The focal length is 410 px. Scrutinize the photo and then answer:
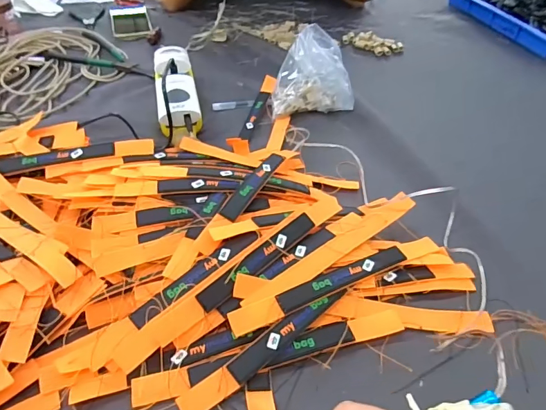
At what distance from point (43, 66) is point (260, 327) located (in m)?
0.649

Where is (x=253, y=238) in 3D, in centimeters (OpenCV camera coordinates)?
(-1.9, 3.2, 38.2)

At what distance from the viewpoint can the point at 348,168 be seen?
53.1 cm

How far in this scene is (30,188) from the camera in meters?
0.439

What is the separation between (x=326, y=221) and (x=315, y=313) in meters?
0.105

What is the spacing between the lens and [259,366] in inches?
12.49

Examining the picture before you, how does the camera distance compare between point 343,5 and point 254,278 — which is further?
point 343,5

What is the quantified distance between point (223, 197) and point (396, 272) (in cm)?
18.6

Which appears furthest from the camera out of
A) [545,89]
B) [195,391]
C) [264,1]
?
[264,1]

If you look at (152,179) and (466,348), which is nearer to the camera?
(466,348)

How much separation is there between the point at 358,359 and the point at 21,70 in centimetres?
71.7

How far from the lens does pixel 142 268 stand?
37.6 centimetres

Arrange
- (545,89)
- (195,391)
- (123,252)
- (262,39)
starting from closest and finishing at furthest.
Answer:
(195,391) < (123,252) < (545,89) < (262,39)

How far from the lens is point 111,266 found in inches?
14.77

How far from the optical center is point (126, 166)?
448 mm

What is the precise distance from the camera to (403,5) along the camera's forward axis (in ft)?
3.182

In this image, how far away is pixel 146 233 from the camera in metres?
0.402

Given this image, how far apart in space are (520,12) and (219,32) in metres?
0.614

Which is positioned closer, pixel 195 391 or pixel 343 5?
pixel 195 391

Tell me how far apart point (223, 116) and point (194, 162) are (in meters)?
0.164

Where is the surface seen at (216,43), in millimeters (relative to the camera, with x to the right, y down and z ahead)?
(-111, -309, 797)

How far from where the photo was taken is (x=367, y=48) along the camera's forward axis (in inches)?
31.44

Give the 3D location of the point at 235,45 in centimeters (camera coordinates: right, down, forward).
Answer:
(-7.4, -30.7, 80.5)
